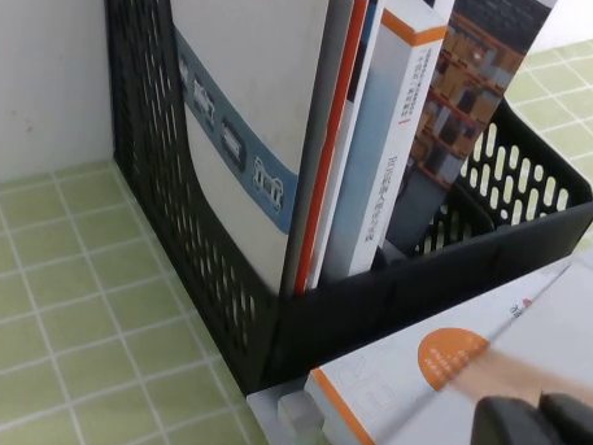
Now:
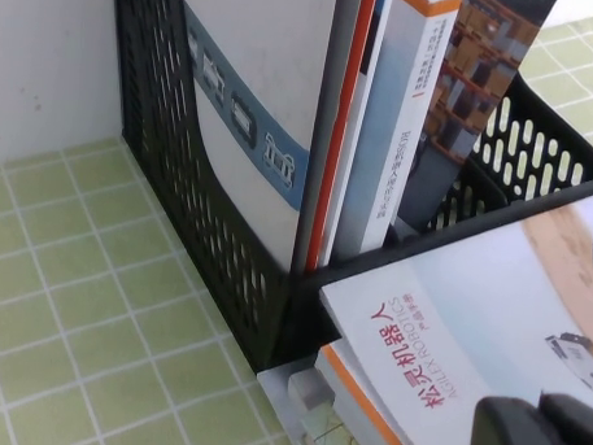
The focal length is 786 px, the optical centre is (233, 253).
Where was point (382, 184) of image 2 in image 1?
[369, 209]
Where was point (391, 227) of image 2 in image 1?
[379, 250]
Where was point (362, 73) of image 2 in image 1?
[349, 100]
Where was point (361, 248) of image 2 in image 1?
[349, 271]
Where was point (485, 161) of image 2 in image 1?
[472, 185]
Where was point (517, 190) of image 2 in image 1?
[503, 214]
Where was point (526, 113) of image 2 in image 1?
[512, 139]
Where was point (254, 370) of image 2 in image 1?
[244, 392]
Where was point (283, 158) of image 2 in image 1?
[272, 182]
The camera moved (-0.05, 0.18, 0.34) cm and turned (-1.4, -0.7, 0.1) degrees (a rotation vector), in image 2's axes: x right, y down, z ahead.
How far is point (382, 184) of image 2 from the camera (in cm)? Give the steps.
Same point in image 1: (369, 209)
Lens distortion: small
Without the rotation = (369, 209) rotated by (1.4, 0.7, -0.1) degrees = (379, 189)
Parallax in y = 189 - 184 = 5 px, too small to triangulate
Depth ≈ 42.1 cm
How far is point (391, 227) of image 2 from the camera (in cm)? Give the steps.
Same point in image 1: (379, 250)
Lens distortion: small
Without the rotation = (379, 250) rotated by (1.4, 0.7, -0.1) degrees = (389, 230)
Parallax in y = 230 - 227 = 3 px, too small to triangulate
Depth ≈ 47.8 cm
